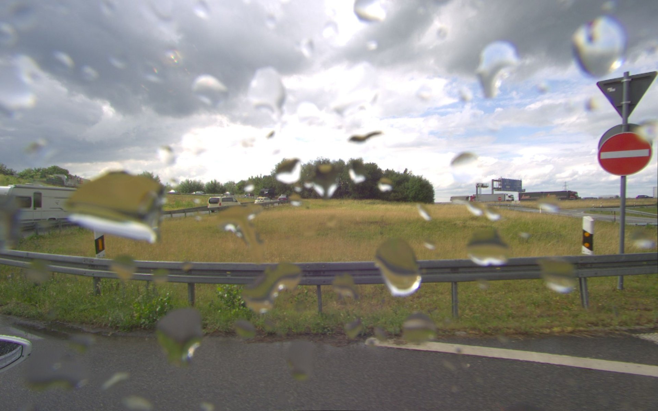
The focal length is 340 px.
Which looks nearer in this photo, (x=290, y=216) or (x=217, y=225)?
(x=217, y=225)

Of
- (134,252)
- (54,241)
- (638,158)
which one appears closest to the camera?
(638,158)

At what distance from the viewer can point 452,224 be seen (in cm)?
2746

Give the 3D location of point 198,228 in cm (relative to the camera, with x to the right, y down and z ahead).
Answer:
(-930, 114, 2395)

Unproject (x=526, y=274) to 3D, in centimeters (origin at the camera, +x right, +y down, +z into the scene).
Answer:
(287, 87, 490)

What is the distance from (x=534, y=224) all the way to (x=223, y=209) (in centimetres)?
3071

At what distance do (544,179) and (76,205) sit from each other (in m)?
28.6

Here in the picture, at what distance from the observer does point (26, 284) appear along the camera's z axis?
6.13m

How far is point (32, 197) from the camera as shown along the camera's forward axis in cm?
2092

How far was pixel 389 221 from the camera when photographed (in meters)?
29.6

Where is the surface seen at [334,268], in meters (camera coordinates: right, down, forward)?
(0.13, 1.53, 9.42)

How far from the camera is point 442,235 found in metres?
23.5

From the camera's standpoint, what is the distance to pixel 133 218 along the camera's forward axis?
26441 mm

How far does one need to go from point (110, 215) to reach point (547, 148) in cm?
2634

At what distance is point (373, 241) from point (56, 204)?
70.3 ft

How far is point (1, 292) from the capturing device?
623 centimetres

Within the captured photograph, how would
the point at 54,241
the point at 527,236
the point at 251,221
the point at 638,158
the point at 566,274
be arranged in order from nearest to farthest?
1. the point at 566,274
2. the point at 638,158
3. the point at 54,241
4. the point at 527,236
5. the point at 251,221

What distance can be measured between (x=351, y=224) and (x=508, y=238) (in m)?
11.9

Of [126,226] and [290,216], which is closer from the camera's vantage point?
[126,226]

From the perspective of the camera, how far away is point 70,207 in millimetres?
23908

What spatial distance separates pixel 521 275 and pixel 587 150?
3.19m

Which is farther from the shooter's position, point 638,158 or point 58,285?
point 58,285

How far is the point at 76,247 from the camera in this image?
13675 millimetres
